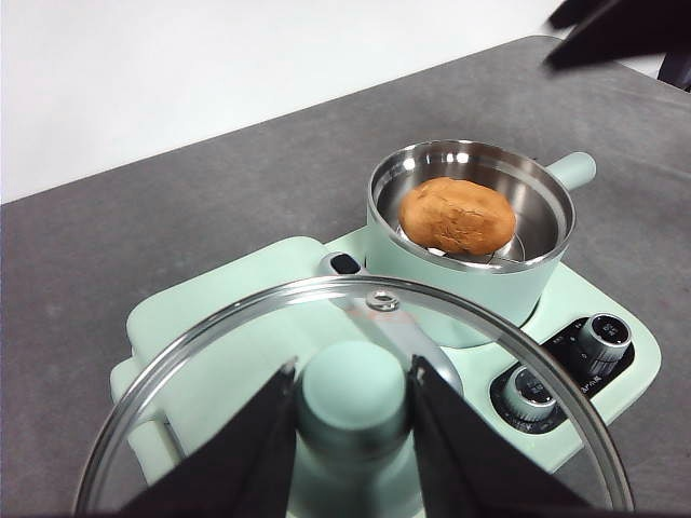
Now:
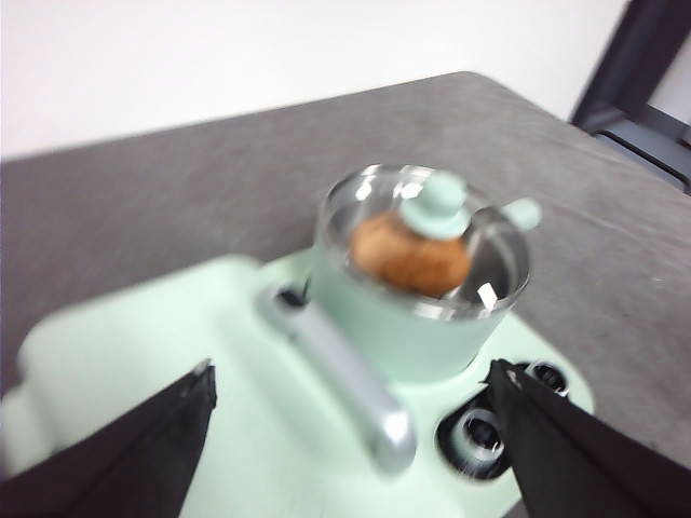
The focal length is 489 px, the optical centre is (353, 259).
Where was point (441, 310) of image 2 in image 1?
[488, 266]
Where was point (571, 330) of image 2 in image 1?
[647, 288]
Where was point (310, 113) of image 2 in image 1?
[371, 98]
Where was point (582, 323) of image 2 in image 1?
[659, 279]
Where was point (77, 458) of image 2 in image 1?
on the gripper
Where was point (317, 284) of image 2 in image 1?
[373, 252]
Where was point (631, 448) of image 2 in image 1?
on the gripper
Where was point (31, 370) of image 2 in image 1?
[136, 338]
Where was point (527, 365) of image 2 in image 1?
[586, 319]
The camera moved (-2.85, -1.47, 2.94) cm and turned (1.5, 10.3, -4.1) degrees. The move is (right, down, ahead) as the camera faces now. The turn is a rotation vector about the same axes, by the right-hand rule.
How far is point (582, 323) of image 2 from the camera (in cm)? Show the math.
Same point in image 1: (659, 279)
Lens distortion: small
Without the rotation = (659, 279) rotated by (-1.5, -10.3, 4.1) degrees = (546, 307)
Parallax in x = 546 - 582 = -36 px
Pixels from centre = 546 - 353 = 193 px
Depth = (focal length · move right - pixels from centre · move ahead) / parallax = (489 · (-2.85) - 193 · 2.94) / (-36) = (-1393.65 - 567.42) / (-36) = -1961.07 / (-36) = 54.5 cm
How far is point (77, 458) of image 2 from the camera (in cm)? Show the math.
Same point in image 1: it moves with the camera, so can't triangulate
Estimated depth ≈ 8.1 cm
